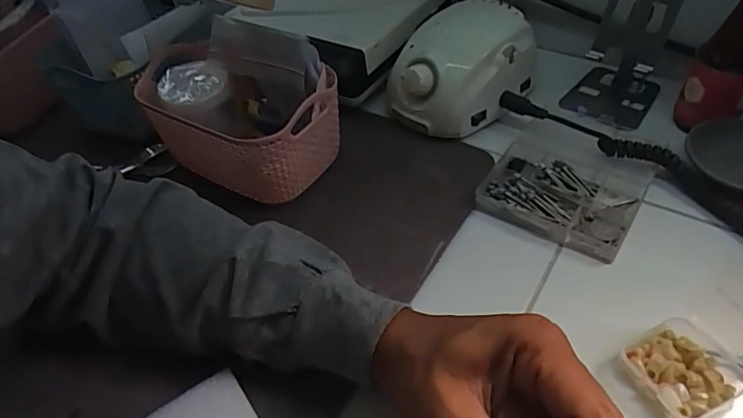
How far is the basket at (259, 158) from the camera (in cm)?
46.3
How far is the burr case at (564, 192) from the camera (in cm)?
43.1
